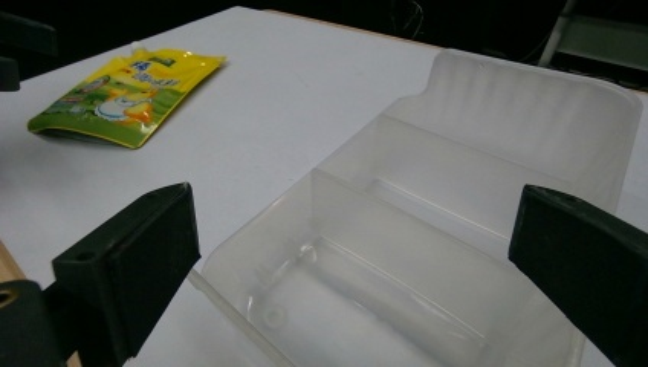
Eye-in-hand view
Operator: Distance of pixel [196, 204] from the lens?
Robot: Estimated at 26.8 centimeters.
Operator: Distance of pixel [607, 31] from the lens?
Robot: Estimated at 122.6 centimeters.
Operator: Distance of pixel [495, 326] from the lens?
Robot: Estimated at 17.0 centimeters.
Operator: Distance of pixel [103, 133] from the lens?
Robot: Estimated at 32.7 centimeters.
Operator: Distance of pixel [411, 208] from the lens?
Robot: Estimated at 25.3 centimeters.
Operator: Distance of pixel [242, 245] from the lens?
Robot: Estimated at 18.5 centimeters.
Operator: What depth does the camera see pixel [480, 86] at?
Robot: It's 23.7 centimeters away.
